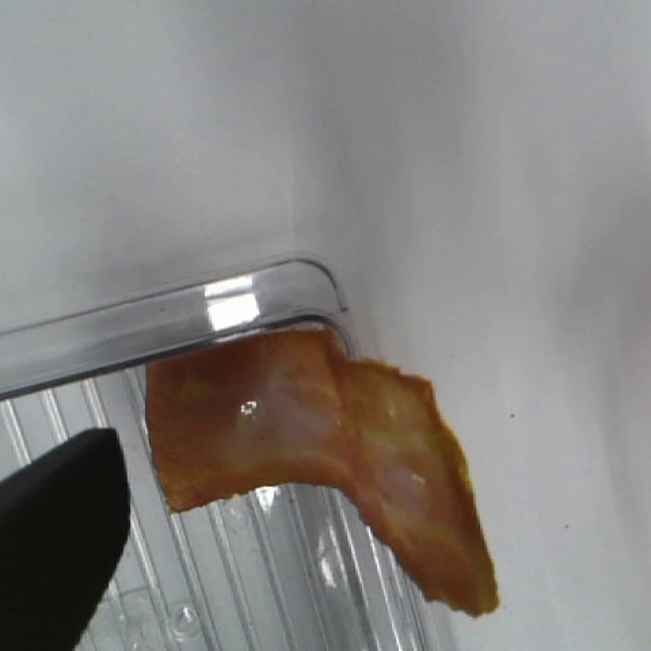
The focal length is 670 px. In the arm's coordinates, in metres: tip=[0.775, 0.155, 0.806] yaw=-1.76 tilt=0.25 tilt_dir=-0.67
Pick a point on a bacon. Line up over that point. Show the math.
Bacon: pixel (265, 410)
Going straight down, the gripper lands at: (392, 471)
Offset right in the picture ≈ -0.026 m
Offset up in the picture ≈ -0.011 m, after correcting for the viewing angle (in raw pixels, the point is above the landing spot)
Picture right, in the arm's axes = (cos(yaw), sin(yaw)) = (cos(-1.76), sin(-1.76)) = (-0.188, -0.982)
Picture up, in the arm's axes = (-sin(yaw), cos(yaw)) = (0.982, -0.188)
Move = offset right × picture right + offset up × picture up = -0.026 × (-0.188, -0.982) + (-0.011) × (0.982, -0.188) = (-0.006, 0.028) m
Target = tip + move = (0.775, 0.155) + (-0.006, 0.028) = (0.769, 0.183) m
Distance to move = √((-0.006)² + 0.028²) = 0.029 m
Lined up before the move (within 0.02 m)? 0.029 ≥ 0.02, so no
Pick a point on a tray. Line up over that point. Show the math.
Tray: pixel (267, 568)
Going straight down, the gripper lands at: (392, 471)
Offset right in the picture ≈ -0.026 m
Offset up in the picture ≈ -0.061 m
Picture right, in the arm's axes = (cos(yaw), sin(yaw)) = (cos(-1.76), sin(-1.76)) = (-0.188, -0.982)
Picture up, in the arm's axes = (-sin(yaw), cos(yaw)) = (0.982, -0.188)
Move = offset right × picture right + offset up × picture up = -0.026 × (-0.188, -0.982) + (-0.061) × (0.982, -0.188) = (-0.055, 0.037) m
Target = tip + move = (0.775, 0.155) + (-0.055, 0.037) = (0.720, 0.192) m
Distance to move = √((-0.055)² + 0.037²) = 0.066 m
Lined up before the move (within 0.02 m)? 0.066 ≥ 0.02, so no
